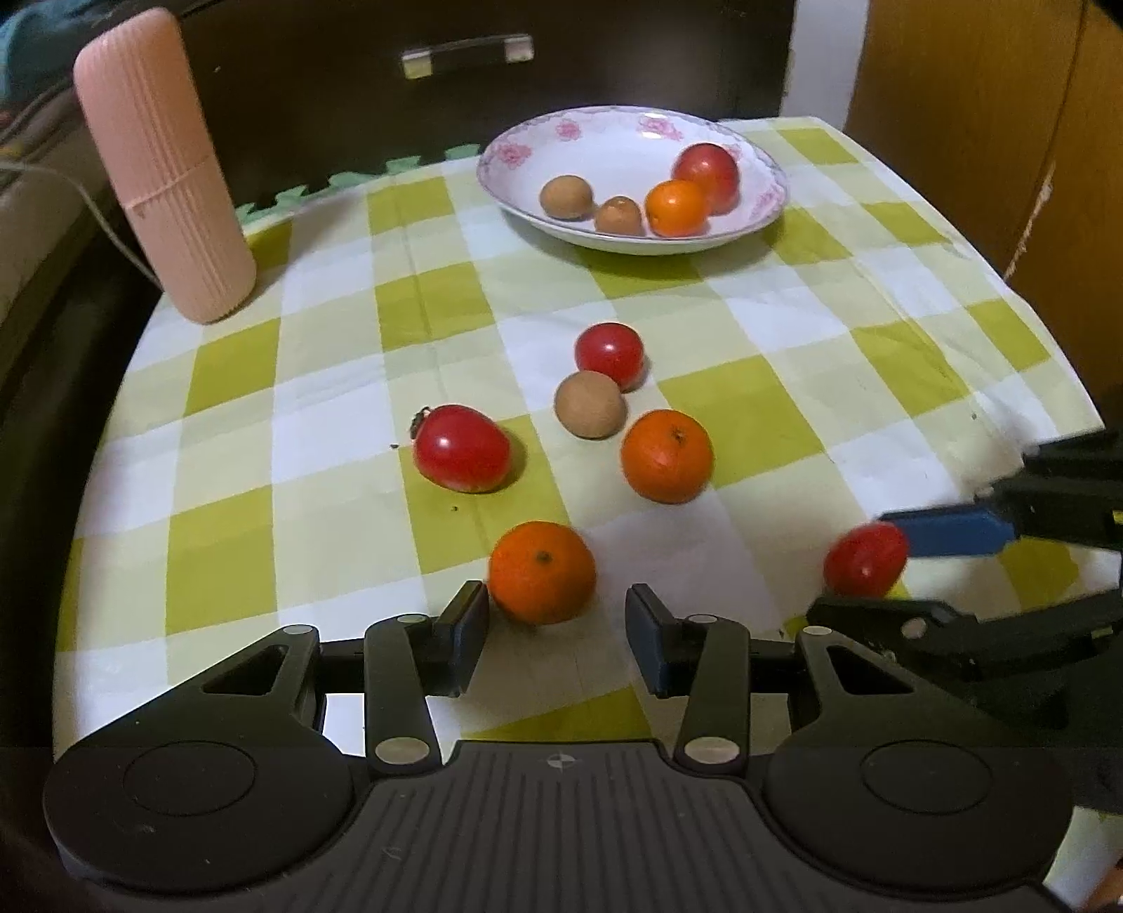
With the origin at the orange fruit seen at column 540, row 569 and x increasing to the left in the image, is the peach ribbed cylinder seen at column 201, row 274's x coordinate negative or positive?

positive

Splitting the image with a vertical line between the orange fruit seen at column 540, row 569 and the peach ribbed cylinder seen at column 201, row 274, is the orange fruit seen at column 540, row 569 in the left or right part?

right

